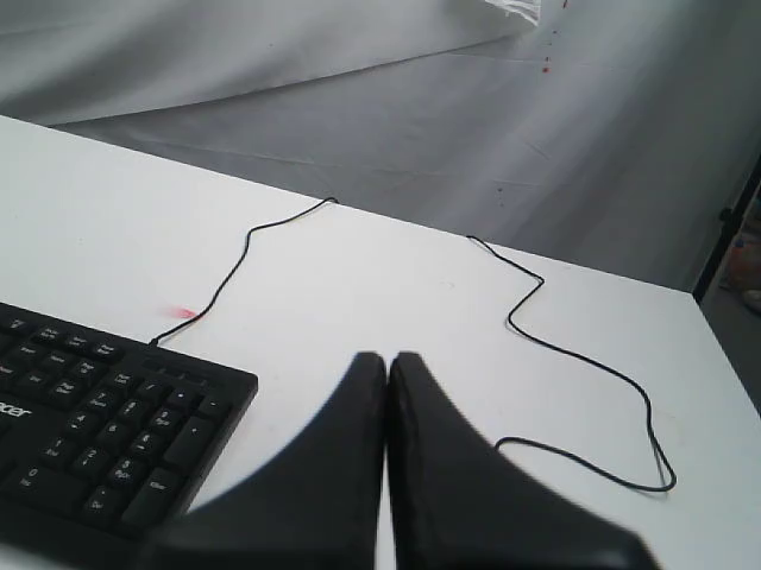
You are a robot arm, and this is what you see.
Question: How far is the keyboard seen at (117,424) beyond where the jaws currently end, along the gripper axis (inches)? Leave out the unit.
Answer: 6.9

Question: Left/right offset of the keyboard with respect to the end effector (inches)?
Answer: left by 5.7

